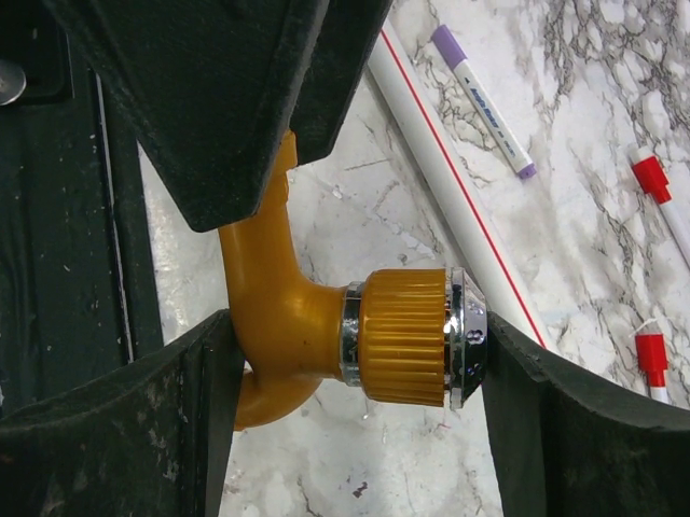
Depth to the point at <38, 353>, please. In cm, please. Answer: 26.0 cm
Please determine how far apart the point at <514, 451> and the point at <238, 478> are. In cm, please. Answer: 19.8 cm
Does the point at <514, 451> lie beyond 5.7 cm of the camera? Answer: yes
